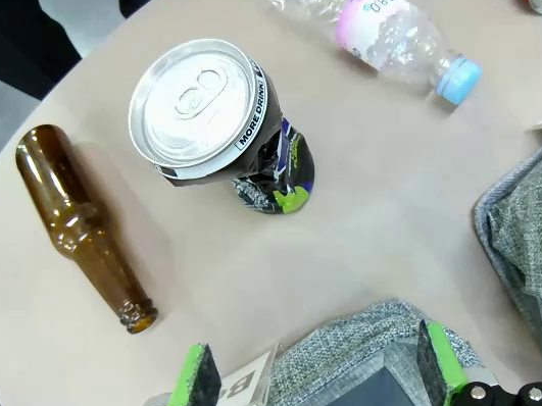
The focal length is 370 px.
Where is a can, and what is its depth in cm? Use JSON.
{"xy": [206, 121], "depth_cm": 12.6}
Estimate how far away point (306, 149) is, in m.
0.231
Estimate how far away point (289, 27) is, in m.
0.265
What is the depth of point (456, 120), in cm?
23.8
